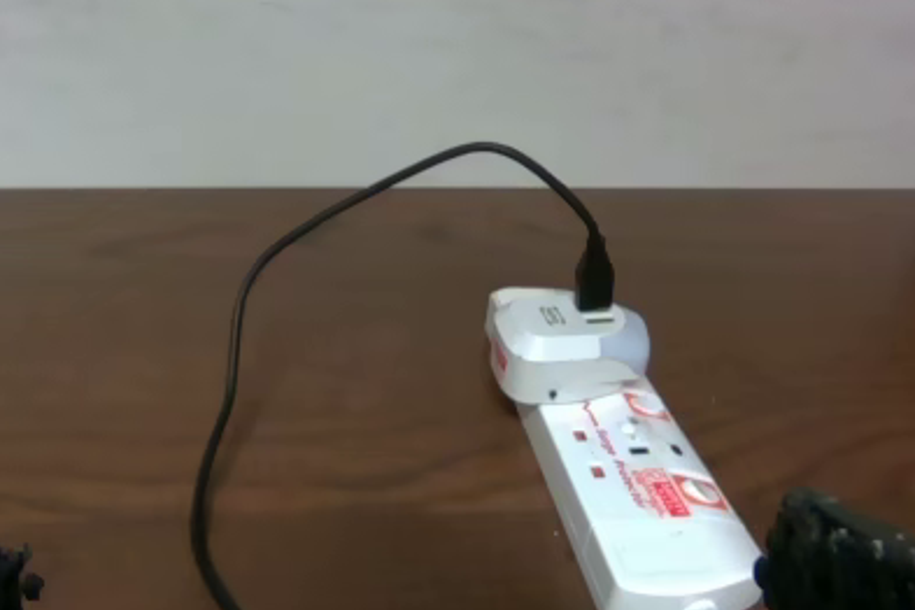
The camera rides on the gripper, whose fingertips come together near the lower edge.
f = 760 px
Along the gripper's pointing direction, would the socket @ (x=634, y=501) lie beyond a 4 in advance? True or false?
true

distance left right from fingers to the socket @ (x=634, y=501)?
10.6 cm right, roughly.

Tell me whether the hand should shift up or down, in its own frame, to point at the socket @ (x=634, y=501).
Move down.

